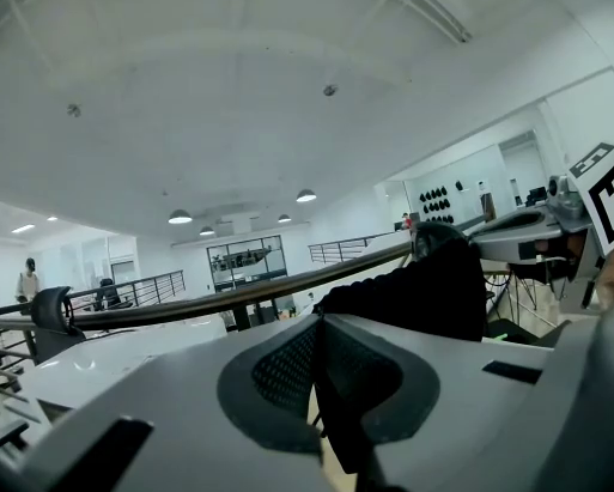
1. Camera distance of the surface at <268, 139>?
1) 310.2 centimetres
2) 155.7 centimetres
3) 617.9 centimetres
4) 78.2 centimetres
1)
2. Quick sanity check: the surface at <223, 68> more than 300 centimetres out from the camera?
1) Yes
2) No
2)
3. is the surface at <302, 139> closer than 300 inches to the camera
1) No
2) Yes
2)
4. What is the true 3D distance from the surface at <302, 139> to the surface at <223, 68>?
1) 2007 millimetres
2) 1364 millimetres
1)
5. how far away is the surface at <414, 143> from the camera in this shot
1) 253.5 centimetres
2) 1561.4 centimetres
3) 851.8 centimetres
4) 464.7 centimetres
1)
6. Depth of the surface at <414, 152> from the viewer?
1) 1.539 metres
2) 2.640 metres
2)
